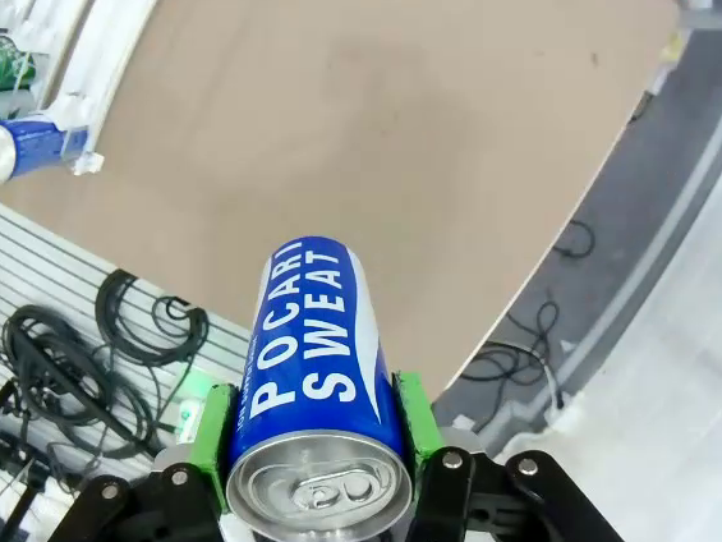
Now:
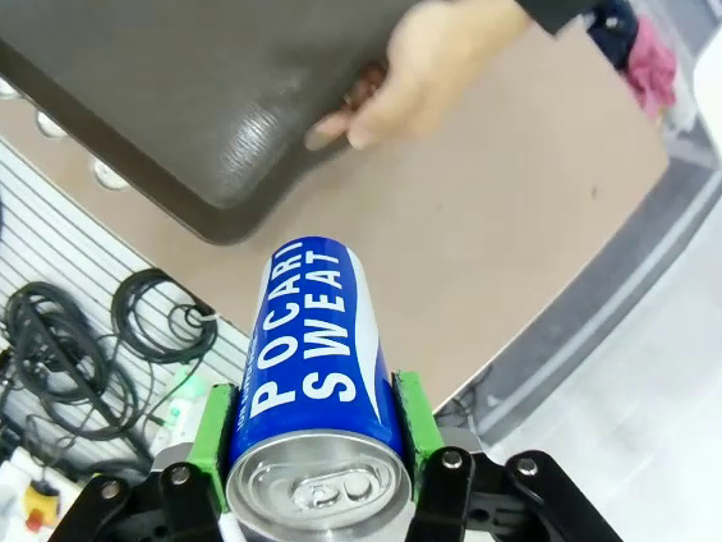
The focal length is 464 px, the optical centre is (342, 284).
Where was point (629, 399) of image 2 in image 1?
[709, 320]
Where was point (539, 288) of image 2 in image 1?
[557, 191]
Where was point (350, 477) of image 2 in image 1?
moved
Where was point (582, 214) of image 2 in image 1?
[587, 86]
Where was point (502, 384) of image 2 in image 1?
[573, 325]
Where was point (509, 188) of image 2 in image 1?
[481, 70]
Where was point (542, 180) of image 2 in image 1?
[522, 53]
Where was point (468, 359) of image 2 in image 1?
[487, 299]
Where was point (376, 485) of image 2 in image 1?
moved
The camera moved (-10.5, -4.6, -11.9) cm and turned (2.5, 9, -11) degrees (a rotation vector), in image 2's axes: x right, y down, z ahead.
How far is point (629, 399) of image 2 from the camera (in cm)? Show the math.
In image 1: (709, 320)
Lens distortion: too large to triangulate
Estimated depth ≈ 136.8 cm
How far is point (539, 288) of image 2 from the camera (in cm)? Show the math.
In image 1: (557, 191)
Lens distortion: too large to triangulate
Estimated depth ≈ 61.1 cm
